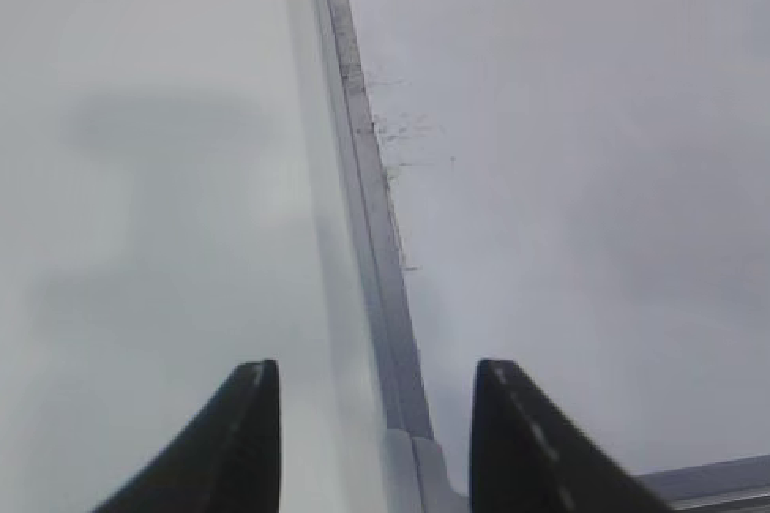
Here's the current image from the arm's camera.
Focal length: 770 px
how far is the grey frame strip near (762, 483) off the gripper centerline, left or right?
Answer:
right by 14.0cm
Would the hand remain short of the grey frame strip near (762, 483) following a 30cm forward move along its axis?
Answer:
no
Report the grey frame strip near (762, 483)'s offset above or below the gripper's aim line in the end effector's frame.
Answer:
down by 11.5cm
